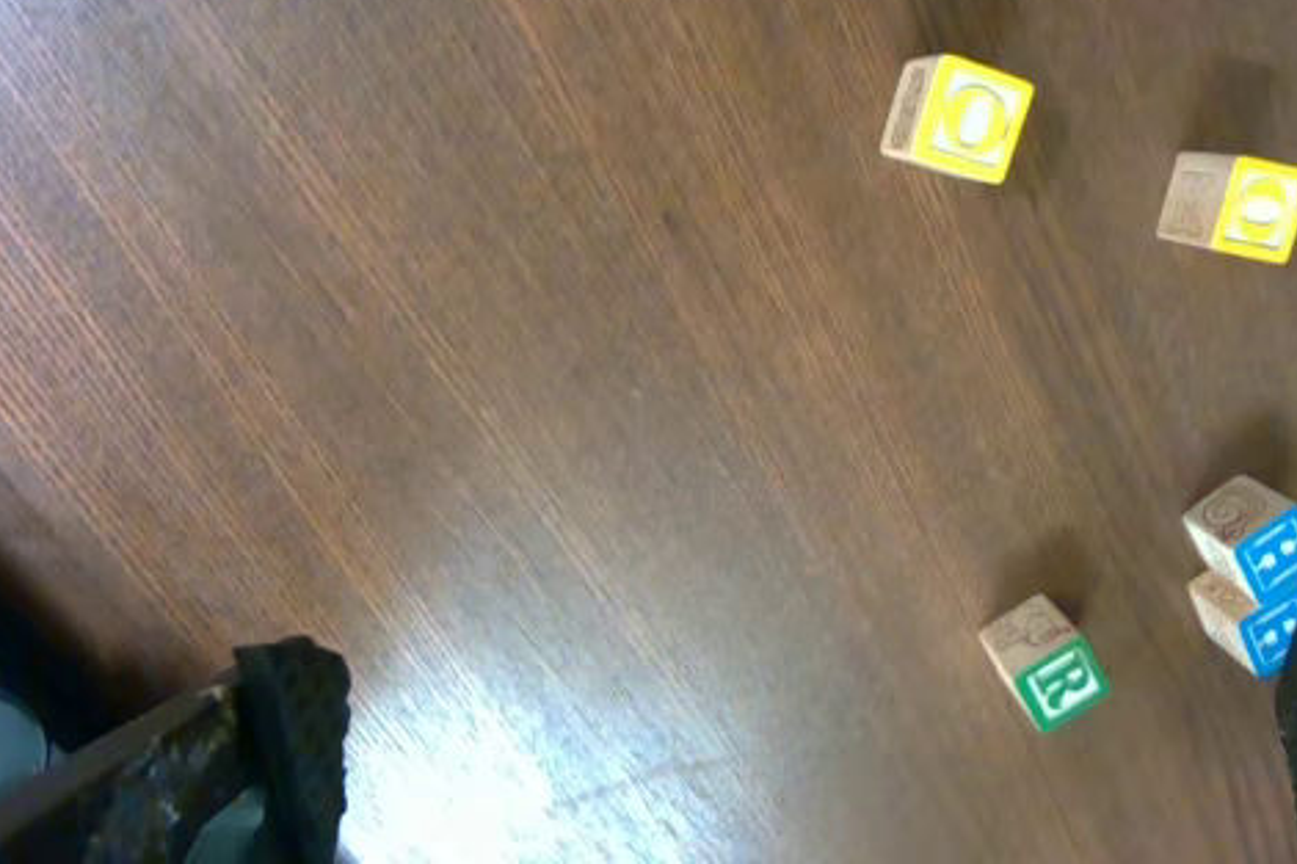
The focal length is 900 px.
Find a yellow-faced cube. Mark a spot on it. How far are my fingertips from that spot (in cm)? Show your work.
Where the fingertips would meet: at (776, 686), depth: about 9.5 cm
Yellow-faced cube: at (958, 114), depth: about 25.7 cm
Forward = object depth - fingertip depth = 25.7 - 9.5 = 16.2 cm
Right of the fingertips: about 5.1 cm
Down from the fingertips: about -10.7 cm
Straight-line distance = sqrt(forward^2 + right^2 + down^2) = sqrt(16.2^2 + 5.1^2 + (-10.7)^2) = 20.1 cm
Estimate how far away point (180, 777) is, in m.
0.069
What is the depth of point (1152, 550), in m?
0.351
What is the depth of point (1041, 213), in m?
0.304
